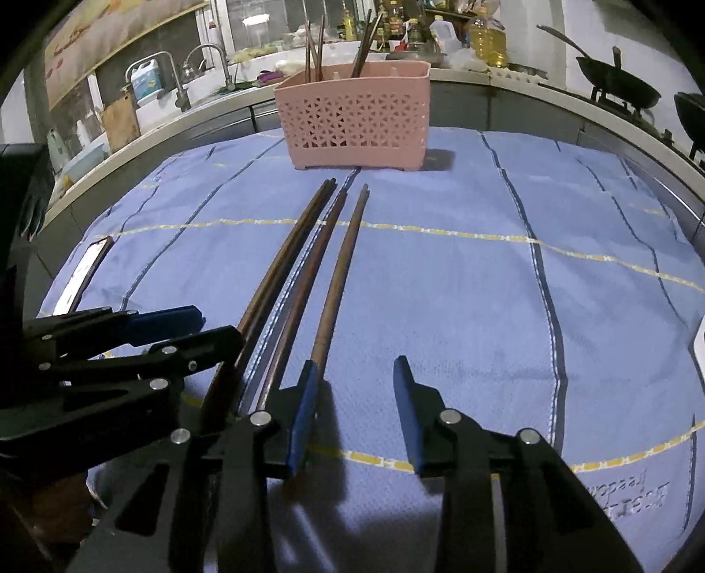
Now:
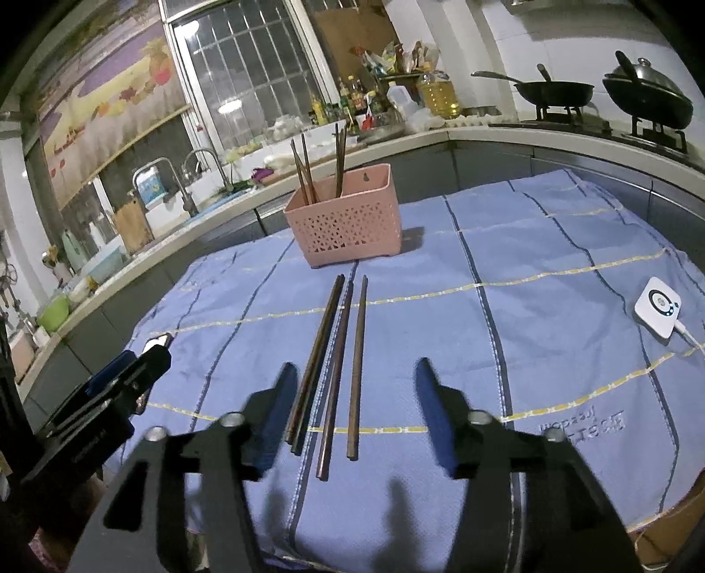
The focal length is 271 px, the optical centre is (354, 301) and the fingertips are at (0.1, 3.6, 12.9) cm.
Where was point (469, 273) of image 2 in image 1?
[518, 221]
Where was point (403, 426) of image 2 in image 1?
[387, 457]
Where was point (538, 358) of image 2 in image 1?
[604, 382]
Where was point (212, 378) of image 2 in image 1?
[129, 302]
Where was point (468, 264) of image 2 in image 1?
[516, 209]
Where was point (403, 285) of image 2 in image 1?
[421, 213]
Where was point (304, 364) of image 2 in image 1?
[245, 302]
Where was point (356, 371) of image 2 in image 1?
[323, 334]
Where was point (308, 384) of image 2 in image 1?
[242, 338]
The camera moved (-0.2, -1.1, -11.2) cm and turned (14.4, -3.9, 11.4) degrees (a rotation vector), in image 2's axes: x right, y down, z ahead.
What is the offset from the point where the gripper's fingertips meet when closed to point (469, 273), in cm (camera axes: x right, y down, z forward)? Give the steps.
Match in image 1: (518, 221)
Lens distortion: too large to triangulate
Estimated depth ≈ 29.9 cm
Right of the camera ≈ 13.5 cm
Down from the camera ≈ -3.3 cm
Offset = (right, down, depth) - fingertips = (13.5, -3.3, 29.9) - (0.1, 3.6, 12.9) = (13.4, -6.9, 17.0) cm
Between the fingers? no
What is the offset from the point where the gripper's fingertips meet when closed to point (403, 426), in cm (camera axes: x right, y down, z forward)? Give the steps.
Match in image 1: (387, 457)
Lens distortion: noticeable, but triangulation still works here
With the camera's turn undone = (387, 457) rotated by (-14.4, 3.9, -11.4) degrees = (460, 554)
Shift in y = 554 - 426 = 128 px
Pixels from centre = 554 - 301 = 253 px
Depth = (focal length · move down - pixels from centre · move ahead) / shift = (271 · (-1.1) - 253 · (-11.2)) / 128 = (-298.1 - (-2833.6)) / 128 = 2535.5 / 128 = 19.8 cm
Right of the camera ≈ 3.9 cm
Down from the camera ≈ 10.0 cm
Offset = (right, down, depth) - fingertips = (3.9, 10.0, 19.8) - (0.1, 3.6, 12.9) = (3.8, 6.4, 6.9) cm
Between the fingers? no
